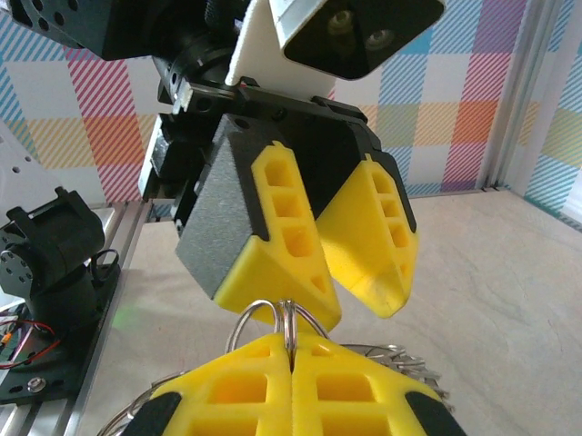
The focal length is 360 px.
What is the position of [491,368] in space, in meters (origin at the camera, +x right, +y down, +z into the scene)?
(0.204, 0.148, 0.352)

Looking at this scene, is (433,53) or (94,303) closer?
(94,303)

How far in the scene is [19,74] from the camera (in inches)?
21.38

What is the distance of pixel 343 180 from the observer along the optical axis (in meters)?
0.159

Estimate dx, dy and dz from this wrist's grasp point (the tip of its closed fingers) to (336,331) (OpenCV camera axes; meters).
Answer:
(0.054, 0.089, 0.303)

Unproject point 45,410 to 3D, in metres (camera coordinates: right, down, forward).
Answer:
(-0.216, 0.170, 0.316)

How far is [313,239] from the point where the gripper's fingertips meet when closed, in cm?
3.7

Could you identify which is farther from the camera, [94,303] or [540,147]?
[540,147]

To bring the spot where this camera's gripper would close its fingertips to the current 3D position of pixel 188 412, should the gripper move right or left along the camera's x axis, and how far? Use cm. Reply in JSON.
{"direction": "left", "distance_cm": 1.8}

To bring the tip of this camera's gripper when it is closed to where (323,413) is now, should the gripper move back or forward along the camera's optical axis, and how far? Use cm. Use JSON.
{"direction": "back", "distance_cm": 3.5}

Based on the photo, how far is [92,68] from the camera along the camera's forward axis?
55.7cm

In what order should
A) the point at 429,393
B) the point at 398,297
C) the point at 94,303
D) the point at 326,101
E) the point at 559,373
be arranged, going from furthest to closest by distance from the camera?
the point at 94,303 > the point at 559,373 > the point at 326,101 > the point at 398,297 > the point at 429,393

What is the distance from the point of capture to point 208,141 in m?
0.143

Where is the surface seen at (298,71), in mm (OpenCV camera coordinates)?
(5, -64, 155)

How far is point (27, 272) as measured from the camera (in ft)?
1.033

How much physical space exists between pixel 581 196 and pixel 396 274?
66.5 centimetres

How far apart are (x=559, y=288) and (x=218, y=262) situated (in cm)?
51.2

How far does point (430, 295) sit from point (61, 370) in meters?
0.413

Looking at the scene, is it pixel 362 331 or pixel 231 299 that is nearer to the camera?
pixel 231 299

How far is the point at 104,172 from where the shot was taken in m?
0.639

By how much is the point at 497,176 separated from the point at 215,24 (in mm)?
785

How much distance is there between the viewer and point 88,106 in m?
0.583

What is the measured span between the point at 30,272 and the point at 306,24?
0.326 m

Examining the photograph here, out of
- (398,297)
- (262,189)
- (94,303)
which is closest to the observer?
(262,189)

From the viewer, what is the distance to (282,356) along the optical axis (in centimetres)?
7.7

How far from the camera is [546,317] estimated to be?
411mm

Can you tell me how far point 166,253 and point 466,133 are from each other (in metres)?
0.637
